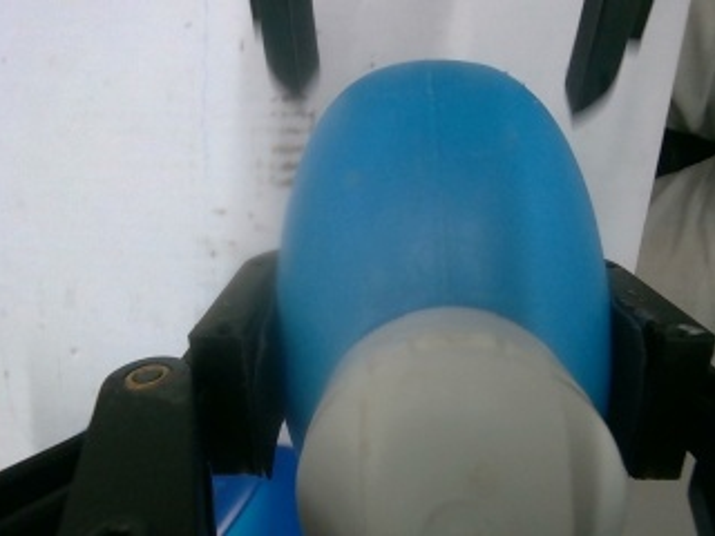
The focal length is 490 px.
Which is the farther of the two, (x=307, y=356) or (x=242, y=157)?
(x=242, y=157)

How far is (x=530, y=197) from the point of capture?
7.8cm

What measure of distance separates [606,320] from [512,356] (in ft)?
0.102

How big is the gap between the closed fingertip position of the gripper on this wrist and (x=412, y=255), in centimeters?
3.9

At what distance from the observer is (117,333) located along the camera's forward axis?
38.7cm

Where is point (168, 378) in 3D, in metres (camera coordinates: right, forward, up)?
(-0.028, 0.073, -0.016)

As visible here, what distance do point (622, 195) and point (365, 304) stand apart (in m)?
0.292

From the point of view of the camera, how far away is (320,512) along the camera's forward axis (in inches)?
2.32

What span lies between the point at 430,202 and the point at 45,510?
0.069 metres

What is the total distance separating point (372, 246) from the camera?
7.8cm

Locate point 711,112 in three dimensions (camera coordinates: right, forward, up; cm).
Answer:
(32.4, 42.5, 14.2)

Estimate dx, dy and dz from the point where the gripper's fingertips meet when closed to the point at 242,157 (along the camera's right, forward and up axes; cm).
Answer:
(-9.5, 22.8, 8.4)

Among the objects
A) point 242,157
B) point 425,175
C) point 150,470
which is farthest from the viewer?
point 242,157

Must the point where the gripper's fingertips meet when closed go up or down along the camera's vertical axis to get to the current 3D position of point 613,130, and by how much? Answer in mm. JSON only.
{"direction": "up", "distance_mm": 95}

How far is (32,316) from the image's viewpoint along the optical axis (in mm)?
397

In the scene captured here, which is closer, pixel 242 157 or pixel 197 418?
pixel 197 418

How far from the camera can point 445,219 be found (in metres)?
0.077

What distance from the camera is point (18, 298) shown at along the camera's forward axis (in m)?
0.395

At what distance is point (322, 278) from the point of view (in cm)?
8.1

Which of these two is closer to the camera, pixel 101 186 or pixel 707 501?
pixel 707 501

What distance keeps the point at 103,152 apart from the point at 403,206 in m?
0.345

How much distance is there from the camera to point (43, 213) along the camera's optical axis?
0.376m

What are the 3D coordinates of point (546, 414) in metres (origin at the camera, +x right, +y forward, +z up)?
(0.023, 0.057, -0.017)

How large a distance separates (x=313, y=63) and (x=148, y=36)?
242 millimetres

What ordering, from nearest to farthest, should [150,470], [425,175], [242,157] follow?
[150,470], [425,175], [242,157]

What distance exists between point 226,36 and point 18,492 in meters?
0.321

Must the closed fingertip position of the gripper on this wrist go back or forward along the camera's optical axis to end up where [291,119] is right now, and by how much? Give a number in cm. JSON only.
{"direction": "forward", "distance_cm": 21.8}
